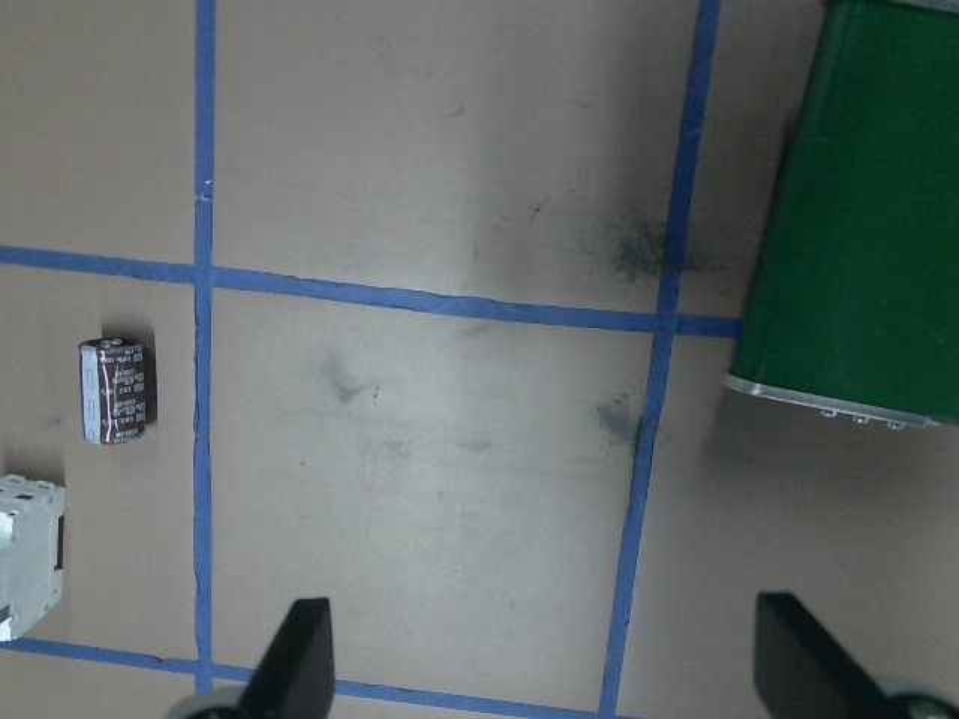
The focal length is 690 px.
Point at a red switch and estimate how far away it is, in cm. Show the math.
Position in the image: (26, 547)
Edge pixels: (32, 480), (32, 628)
Size in pixels = 628 − 480 = 148 px
Real size ≈ 8.2 cm
Depth = focal length × real size ÷ size in pixels = 690 × 8.2 ÷ 148 = 38.2 cm
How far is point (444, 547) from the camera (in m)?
0.391
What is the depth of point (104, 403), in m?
0.354
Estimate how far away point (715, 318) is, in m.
0.354
